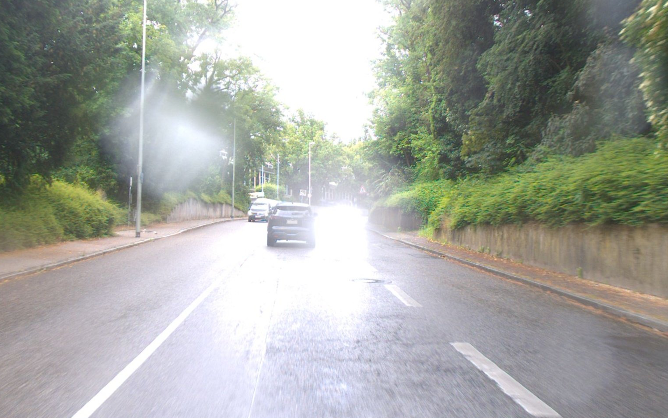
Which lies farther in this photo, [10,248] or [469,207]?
[469,207]

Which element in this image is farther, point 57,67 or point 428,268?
point 57,67

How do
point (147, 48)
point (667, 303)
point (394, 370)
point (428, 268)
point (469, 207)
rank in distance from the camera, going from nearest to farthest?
point (394, 370) → point (667, 303) → point (428, 268) → point (469, 207) → point (147, 48)

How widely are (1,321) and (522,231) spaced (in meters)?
14.4

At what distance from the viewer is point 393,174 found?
5071cm

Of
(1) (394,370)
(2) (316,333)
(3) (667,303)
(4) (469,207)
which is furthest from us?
(4) (469,207)

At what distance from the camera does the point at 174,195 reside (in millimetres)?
48956

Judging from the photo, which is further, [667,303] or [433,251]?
[433,251]

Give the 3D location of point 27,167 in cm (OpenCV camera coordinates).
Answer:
(-963, -125, 2189)

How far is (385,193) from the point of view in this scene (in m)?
48.9

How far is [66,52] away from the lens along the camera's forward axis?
68.0ft

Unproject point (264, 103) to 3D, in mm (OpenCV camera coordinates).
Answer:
(-6879, -10026, 69929)

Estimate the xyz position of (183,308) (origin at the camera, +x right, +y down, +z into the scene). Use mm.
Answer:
(-2273, 1435, 10628)

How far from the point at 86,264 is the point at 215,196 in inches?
1884

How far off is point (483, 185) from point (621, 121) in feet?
25.4

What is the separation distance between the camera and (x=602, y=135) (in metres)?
18.4

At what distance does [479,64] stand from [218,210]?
153 feet

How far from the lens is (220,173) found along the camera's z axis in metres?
76.7

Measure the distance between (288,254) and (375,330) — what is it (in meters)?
13.6

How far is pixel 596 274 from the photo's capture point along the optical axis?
591 inches

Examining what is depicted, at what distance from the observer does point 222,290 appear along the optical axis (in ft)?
41.9

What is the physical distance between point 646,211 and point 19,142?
58.5 feet

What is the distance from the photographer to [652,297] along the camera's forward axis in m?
12.3
